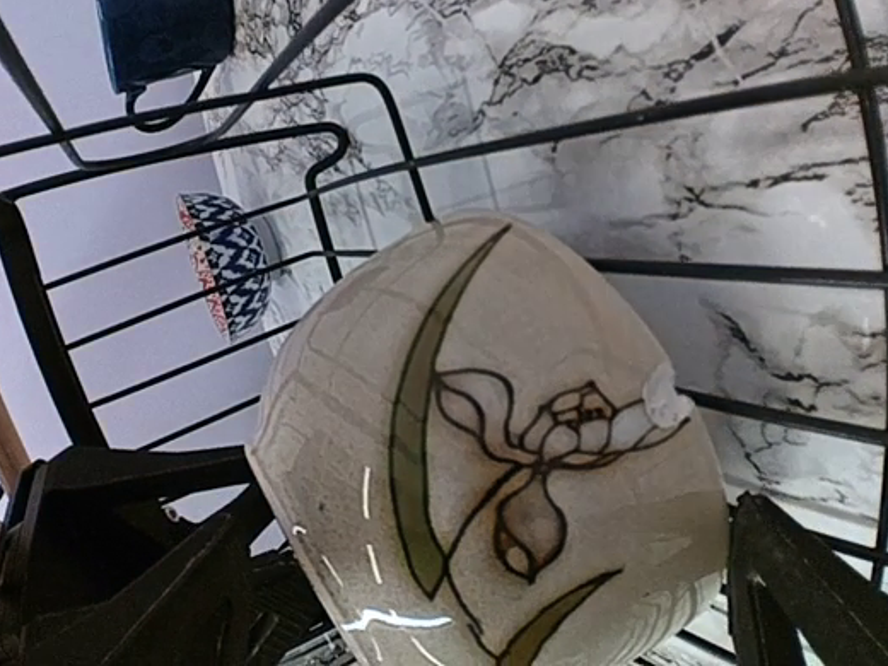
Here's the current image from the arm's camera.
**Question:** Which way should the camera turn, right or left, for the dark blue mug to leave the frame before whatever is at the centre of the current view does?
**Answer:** Right.

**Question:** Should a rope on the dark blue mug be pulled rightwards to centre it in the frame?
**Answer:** Yes.

